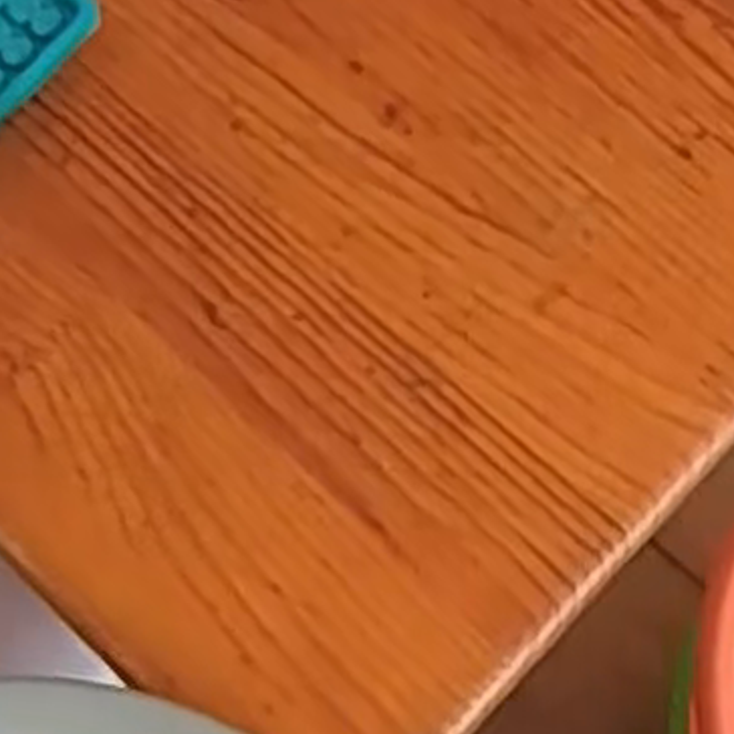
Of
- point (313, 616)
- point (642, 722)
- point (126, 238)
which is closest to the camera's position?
point (313, 616)

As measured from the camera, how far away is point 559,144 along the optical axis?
1.751 ft

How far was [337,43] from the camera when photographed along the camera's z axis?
556 mm

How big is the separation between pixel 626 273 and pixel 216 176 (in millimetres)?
149

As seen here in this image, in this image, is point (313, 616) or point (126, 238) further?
point (126, 238)

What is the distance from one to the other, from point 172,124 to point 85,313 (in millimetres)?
80

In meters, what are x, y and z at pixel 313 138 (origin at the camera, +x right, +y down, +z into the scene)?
(-0.019, -0.083, 0.542)

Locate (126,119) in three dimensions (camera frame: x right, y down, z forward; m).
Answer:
(-0.087, -0.090, 0.547)

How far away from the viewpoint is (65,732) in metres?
0.445

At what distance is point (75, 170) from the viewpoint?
54.2 cm

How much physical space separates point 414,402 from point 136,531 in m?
0.100

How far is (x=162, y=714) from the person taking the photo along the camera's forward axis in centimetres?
44.4

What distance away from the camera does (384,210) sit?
53.0 cm

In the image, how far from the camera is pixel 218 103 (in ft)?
1.799

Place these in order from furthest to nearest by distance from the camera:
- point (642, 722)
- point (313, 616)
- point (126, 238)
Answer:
point (642, 722) > point (126, 238) > point (313, 616)

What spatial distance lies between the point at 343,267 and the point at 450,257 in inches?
1.47

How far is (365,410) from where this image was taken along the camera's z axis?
504 mm

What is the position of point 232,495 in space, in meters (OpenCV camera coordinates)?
(-0.044, 0.041, 0.495)

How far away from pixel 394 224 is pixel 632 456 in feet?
0.380

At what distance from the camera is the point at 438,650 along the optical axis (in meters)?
0.473

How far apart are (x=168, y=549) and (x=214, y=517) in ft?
0.059

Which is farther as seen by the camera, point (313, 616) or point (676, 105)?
point (676, 105)
